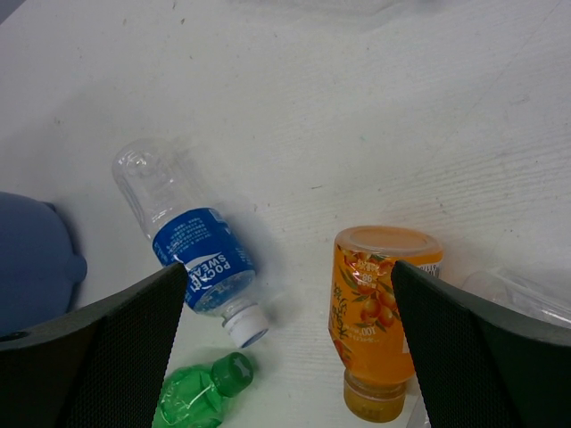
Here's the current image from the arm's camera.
Which has the larger distance to the camera, the table near (290, 272) or the orange bottle near (379, 312)?
table

Which has the larger distance to the camera, the spot at pixel (28, 243) or the blue-labelled bottle near (192, 251)?
spot at pixel (28, 243)

Which has the larger distance to the camera, the green bottle near (197, 396) or the spot at pixel (507, 259)?
green bottle near (197, 396)

